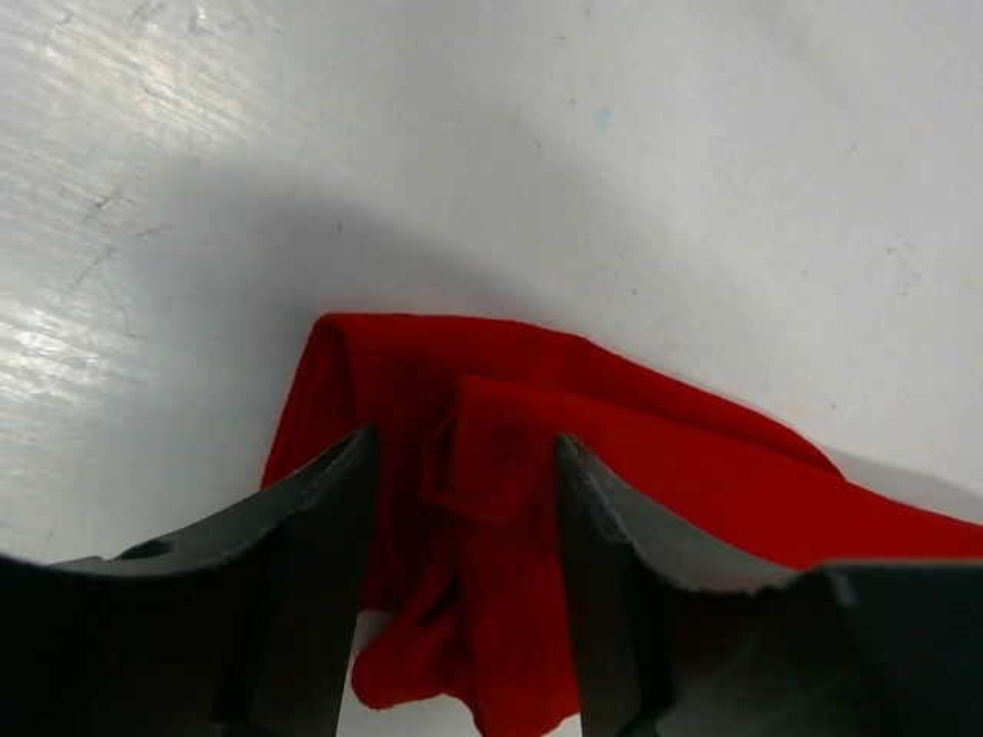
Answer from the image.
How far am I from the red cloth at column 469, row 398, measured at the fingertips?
about 13 millimetres

